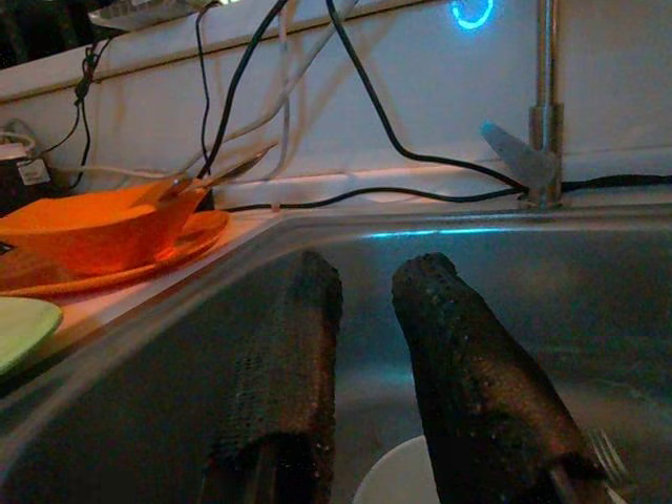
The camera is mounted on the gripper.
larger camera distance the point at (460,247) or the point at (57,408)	point at (460,247)
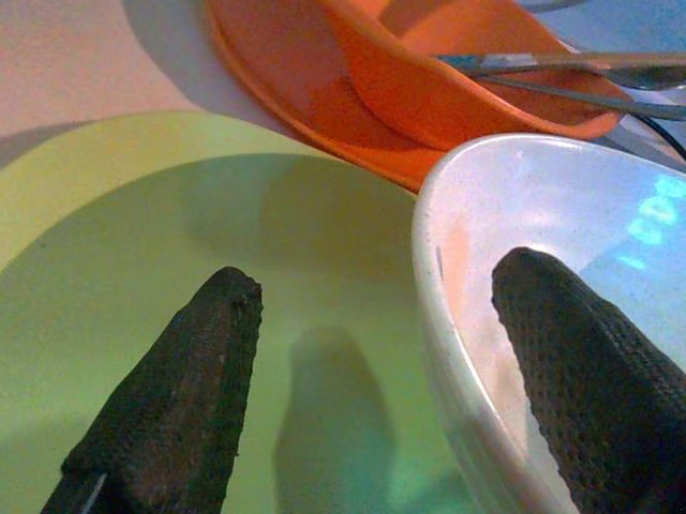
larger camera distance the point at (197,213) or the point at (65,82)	point at (65,82)
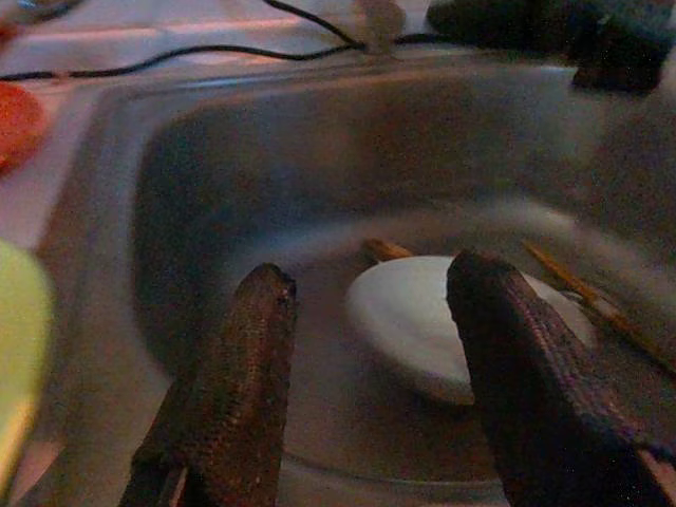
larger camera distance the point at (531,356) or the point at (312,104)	point at (312,104)
